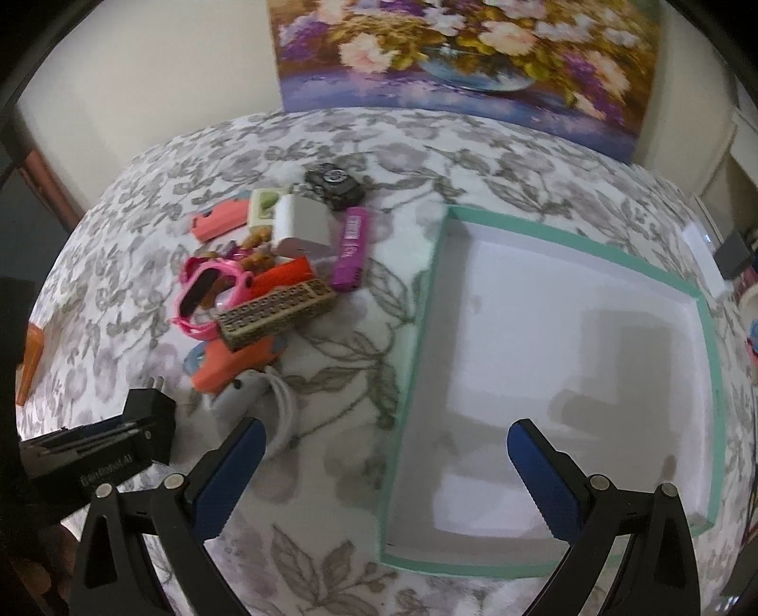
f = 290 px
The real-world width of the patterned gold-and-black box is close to 2.6 centimeters.
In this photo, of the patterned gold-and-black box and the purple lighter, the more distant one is the purple lighter.
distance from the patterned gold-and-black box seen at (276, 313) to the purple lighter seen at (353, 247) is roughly 8.1 centimeters
